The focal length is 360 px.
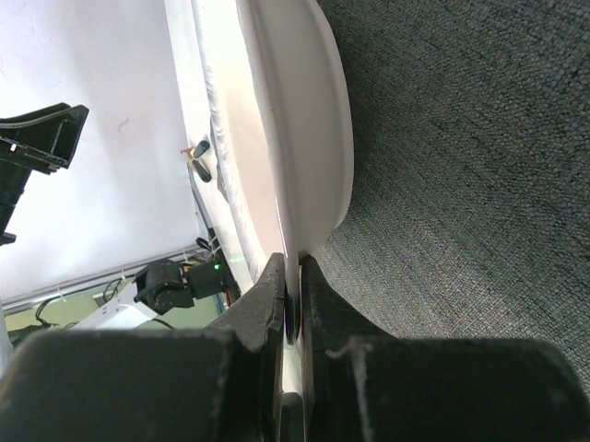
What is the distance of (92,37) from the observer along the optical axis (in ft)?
2.001

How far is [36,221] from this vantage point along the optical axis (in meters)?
0.788

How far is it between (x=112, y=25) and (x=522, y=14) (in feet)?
2.306

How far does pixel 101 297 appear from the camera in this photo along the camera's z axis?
0.986 m

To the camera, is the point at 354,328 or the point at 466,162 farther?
the point at 466,162

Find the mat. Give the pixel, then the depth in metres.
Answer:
[461,184], 0.116 metres

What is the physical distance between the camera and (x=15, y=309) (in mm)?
893

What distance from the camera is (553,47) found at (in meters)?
0.081

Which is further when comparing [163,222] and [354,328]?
[163,222]

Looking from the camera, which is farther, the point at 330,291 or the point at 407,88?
the point at 407,88

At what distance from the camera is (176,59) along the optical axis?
0.598m

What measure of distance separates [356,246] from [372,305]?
0.032m

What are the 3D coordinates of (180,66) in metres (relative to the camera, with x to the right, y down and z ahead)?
(-0.193, -0.253, 0.586)

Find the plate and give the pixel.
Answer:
(309,121)

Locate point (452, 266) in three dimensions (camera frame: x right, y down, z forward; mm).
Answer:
(55, 16, 128)

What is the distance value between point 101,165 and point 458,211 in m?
0.811

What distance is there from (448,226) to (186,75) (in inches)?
20.83

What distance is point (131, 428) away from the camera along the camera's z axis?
0.096 ft

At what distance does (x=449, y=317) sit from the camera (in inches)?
5.36
